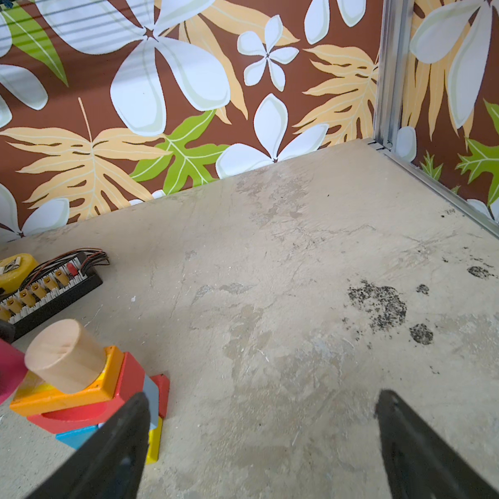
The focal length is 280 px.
If the tan cylinder seen at (66, 357) were pushed directly away from the centre of the photo, which way would it move in the image, left or right?
A) left
B) right
Answer: A
Suppose a fan blew on the orange block seen at (36, 399) from the side that faces the centre of the picture. Which way would it get pushed, right or left?
A) right
B) left
Answer: B
